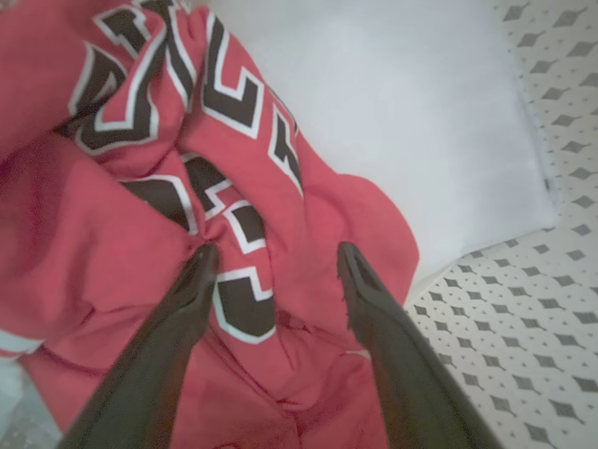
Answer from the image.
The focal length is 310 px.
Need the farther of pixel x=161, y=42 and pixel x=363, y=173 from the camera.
I think pixel x=363, y=173.
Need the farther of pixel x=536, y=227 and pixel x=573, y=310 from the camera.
I think pixel x=536, y=227.
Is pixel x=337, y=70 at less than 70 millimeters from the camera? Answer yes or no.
No.
